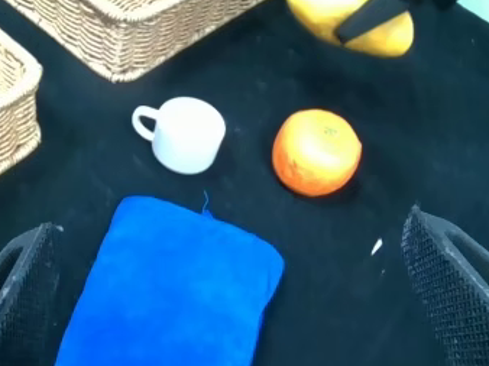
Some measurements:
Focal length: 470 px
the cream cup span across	6 cm
